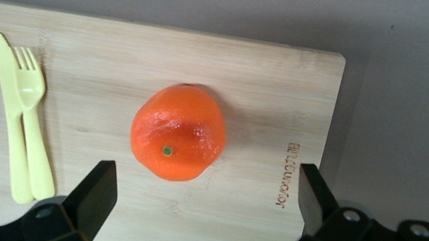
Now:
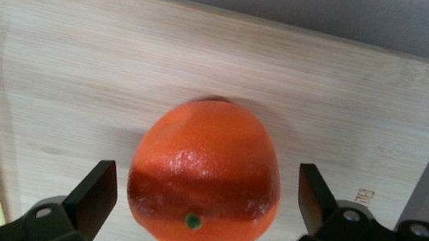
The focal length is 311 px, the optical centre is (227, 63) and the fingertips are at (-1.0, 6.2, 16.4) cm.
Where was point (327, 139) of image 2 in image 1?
[261, 108]
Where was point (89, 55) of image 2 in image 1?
[104, 63]
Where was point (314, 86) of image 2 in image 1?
[246, 73]
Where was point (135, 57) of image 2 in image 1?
[133, 62]
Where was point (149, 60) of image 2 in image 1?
[141, 63]
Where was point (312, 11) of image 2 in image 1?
[242, 26]
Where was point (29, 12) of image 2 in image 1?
[68, 39]
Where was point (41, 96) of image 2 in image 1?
[76, 92]
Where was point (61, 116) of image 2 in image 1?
[88, 105]
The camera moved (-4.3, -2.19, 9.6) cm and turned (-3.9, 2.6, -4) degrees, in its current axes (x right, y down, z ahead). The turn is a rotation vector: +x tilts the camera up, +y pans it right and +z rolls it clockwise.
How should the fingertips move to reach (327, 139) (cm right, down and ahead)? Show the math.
Match in image 1: (261, 108)
Lens distortion: small
Without the rotation = (261, 108) rotated by (3.9, -2.6, 4) degrees = (244, 88)
Shift in x = 244 − 327 = -83 px
Pixels from centre = 244 − 227 = 17 px
Depth = (focal length × move right − pixels from centre × move ahead) / shift = (311 × (-4.3) − 17 × 9.6) / (-83) = (-1337.3 − 163.2) / (-83) = -1500.5 / (-83) = 18.1 cm
Right of the camera = (x − centre x) × depth / focal length = (327 − 227) × 18.1 / 311 = 5.8 cm
Down from the camera = (y − centre y) × depth / focal length = (139 − 63) × 18.1 / 311 = 4.4 cm
Offset = (right, down, depth) − fingertips = (5.8, 4.4, 18.1) − (-1.0, 6.2, 16.4) = (6.8, -1.8, 1.7) cm
Between the fingers? no
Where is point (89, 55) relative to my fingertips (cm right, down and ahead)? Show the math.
Match in image 1: (104, 63)
Lens distortion: small
Without the rotation = (104, 63) rotated by (3.9, -2.6, 4) degrees = (88, 32)
Shift in y = 32 − 55 = -23 px
Pixels from centre = 32 − 63 = -31 px
Depth = (focal length × move down − pixels from centre × move ahead) / shift = (311 × (-2.19) − (-31) × 9.6) / (-23) = (-681.09 − (-297.6)) / (-23) = -383.49 / (-23) = 16.7 cm
Right of the camera = (x − centre x) × depth / focal length = (89 − 227) × 16.7 / 311 = -7.4 cm
Down from the camera = (y − centre y) × depth / focal length = (55 − 63) × 16.7 / 311 = -0.4 cm
Offset = (right, down, depth) − fingertips = (-7.4, -0.4, 16.7) − (-1.0, 6.2, 16.4) = (-6.4, -6.6, 0.3) cm
Between the fingers? no
